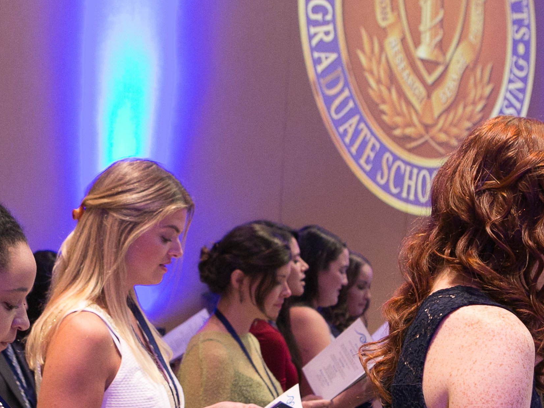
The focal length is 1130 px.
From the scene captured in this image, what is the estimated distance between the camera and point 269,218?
647 centimetres

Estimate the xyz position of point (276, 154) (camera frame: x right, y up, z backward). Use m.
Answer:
(0.02, 0.29, -6.61)

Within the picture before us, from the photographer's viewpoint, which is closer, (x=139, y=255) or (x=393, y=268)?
(x=139, y=255)

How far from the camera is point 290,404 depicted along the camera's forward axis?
88.7 inches

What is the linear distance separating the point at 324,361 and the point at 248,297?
372 millimetres

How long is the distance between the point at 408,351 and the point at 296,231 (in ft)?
12.8

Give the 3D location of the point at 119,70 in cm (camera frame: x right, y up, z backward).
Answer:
(-77, 67, -562)

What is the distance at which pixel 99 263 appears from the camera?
2.35 m

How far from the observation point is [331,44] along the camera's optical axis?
6.99m

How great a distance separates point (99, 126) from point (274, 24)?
1555mm

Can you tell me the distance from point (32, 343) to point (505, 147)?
44.9 inches

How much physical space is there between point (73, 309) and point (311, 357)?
2.47 m

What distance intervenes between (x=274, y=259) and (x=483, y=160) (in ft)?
6.92

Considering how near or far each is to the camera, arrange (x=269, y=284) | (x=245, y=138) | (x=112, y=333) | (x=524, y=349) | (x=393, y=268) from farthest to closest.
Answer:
(x=393, y=268), (x=245, y=138), (x=269, y=284), (x=112, y=333), (x=524, y=349)

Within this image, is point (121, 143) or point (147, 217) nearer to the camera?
point (147, 217)

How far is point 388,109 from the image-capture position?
7.47 meters

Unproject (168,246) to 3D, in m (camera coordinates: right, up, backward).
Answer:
(-0.22, -0.09, -2.43)

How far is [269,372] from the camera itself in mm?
3569

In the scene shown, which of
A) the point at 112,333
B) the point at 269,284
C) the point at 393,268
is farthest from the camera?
the point at 393,268

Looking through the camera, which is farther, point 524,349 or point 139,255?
point 139,255

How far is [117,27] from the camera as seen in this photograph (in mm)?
5609

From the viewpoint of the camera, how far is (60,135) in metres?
5.29

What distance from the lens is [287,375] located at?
410 cm
